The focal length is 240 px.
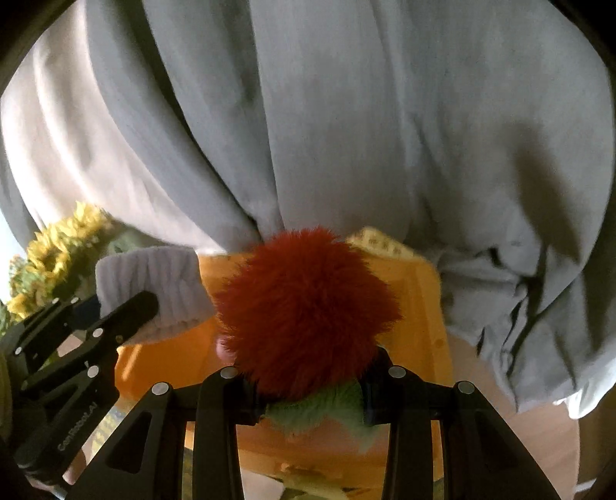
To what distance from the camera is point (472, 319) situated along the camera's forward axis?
247 millimetres

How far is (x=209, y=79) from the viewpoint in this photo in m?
0.147

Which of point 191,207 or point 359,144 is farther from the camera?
point 191,207

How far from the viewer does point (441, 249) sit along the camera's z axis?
0.287 metres

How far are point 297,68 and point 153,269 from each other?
0.538ft

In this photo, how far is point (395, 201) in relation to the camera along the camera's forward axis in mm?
208

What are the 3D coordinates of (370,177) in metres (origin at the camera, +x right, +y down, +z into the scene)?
(0.048, -0.071, 0.181)

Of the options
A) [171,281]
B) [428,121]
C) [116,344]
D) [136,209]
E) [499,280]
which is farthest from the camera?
[136,209]

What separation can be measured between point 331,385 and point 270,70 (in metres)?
0.192

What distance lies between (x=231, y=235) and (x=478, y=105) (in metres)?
0.287

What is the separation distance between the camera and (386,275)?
0.703 feet

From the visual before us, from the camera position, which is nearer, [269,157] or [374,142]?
[374,142]

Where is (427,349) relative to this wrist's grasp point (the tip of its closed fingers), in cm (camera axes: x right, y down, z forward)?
(8.3, 2.5, 1.9)

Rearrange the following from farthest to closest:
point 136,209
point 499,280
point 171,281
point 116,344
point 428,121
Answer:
point 136,209 > point 499,280 > point 428,121 > point 171,281 > point 116,344

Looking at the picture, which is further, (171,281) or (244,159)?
(244,159)

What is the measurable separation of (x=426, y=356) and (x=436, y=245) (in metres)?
0.193

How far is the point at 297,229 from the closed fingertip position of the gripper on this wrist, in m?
0.139

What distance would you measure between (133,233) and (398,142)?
38.9cm

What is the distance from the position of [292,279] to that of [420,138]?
0.218m

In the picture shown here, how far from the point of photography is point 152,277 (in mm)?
128

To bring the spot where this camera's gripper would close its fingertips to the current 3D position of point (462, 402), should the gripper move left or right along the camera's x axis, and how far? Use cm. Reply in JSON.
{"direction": "right", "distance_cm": 4.8}

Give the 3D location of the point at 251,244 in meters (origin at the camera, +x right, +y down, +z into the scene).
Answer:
(-0.076, -0.025, 0.291)

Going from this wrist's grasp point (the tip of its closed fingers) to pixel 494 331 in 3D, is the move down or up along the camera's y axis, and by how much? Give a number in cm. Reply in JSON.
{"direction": "down", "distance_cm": 5.6}

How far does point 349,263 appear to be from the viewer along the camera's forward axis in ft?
0.295

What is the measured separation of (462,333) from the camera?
0.898ft

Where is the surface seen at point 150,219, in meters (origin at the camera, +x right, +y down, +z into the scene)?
(-0.261, -0.073, 0.317)

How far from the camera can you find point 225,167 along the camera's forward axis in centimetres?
21.6
